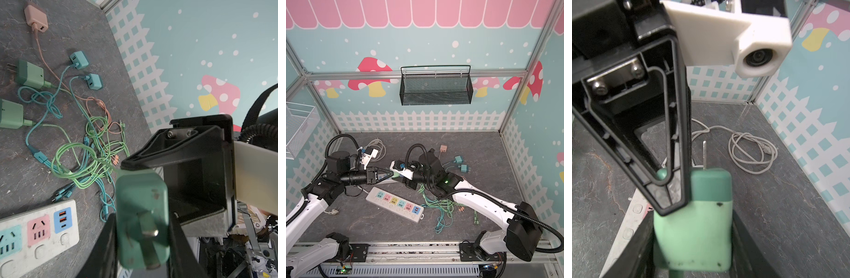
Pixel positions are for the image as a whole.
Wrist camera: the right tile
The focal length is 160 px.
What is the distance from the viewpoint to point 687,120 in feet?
0.268

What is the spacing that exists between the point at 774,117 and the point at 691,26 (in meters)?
0.696

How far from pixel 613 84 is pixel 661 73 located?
0.027 m

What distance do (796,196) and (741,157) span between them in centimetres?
18.5

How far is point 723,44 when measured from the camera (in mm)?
109

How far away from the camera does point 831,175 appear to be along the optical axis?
547 mm

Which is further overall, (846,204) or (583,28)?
(846,204)

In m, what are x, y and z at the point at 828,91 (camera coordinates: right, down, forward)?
(0.372, -0.146, 0.548)

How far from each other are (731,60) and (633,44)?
0.244 feet

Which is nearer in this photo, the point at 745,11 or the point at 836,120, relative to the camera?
the point at 745,11

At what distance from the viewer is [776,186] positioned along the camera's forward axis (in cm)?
49.6

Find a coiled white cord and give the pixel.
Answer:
(733,147)

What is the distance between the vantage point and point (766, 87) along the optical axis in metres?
0.766

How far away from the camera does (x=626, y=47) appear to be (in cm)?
7.2

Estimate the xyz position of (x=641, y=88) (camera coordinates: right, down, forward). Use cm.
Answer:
(-3.8, -2.6, 7.9)

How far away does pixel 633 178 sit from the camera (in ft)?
0.238

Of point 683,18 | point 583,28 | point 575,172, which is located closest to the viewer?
point 583,28

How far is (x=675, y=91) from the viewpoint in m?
0.079
